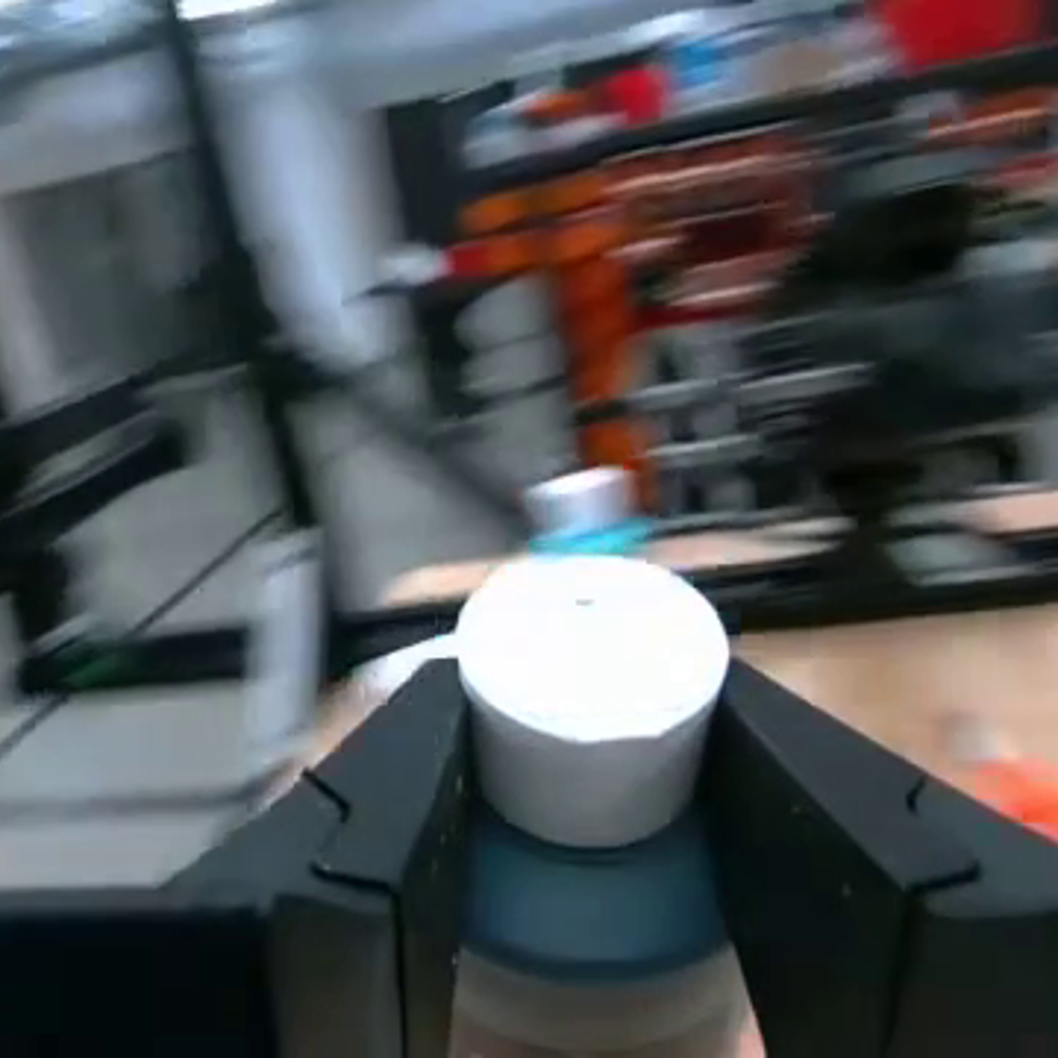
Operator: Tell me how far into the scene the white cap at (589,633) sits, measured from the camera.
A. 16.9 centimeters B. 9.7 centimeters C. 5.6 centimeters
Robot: B.
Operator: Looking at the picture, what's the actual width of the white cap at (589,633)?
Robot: 2.3 centimeters
